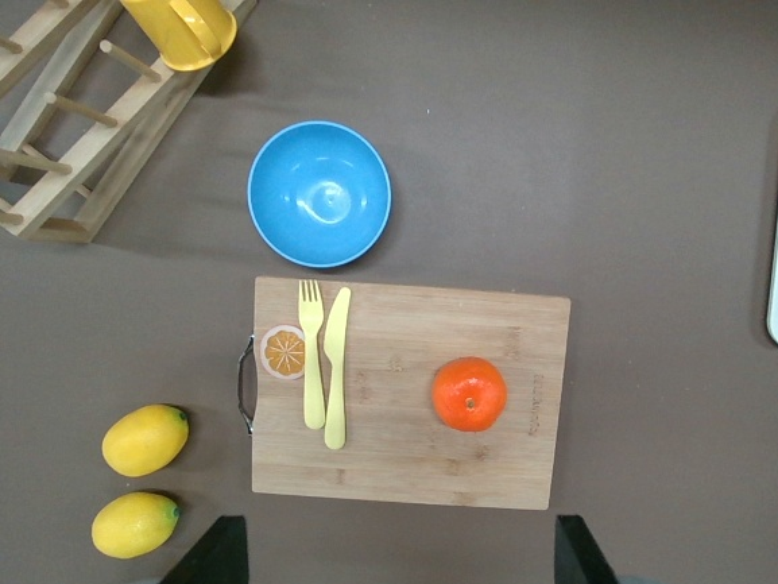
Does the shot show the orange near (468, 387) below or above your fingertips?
Above.
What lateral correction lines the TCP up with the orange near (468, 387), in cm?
Right 4.1 cm.
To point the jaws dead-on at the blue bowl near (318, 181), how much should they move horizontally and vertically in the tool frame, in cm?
Left 10.8 cm and up 17.8 cm.
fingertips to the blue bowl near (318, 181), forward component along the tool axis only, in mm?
375 mm.
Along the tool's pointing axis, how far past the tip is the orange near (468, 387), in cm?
33.2 cm.
